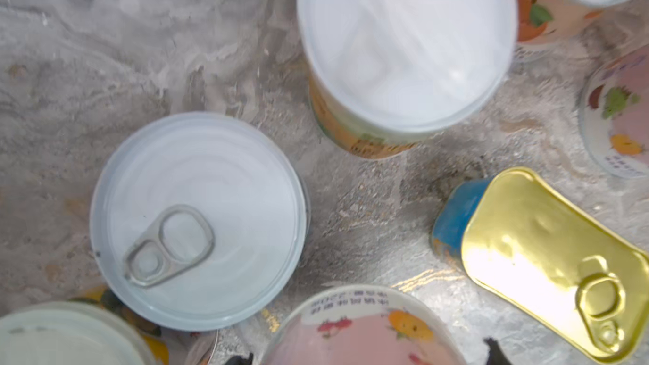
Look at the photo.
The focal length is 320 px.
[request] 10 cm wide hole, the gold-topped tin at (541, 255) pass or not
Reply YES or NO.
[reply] YES.
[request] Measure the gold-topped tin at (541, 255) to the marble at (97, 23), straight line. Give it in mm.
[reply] That's roughly 254 mm.
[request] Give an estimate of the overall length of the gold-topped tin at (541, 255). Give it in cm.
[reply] 10.2 cm, roughly.
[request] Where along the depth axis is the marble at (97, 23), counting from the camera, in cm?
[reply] It's roughly 17.1 cm from the lens.
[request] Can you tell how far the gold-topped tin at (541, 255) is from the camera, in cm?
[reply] It's 14.9 cm away.
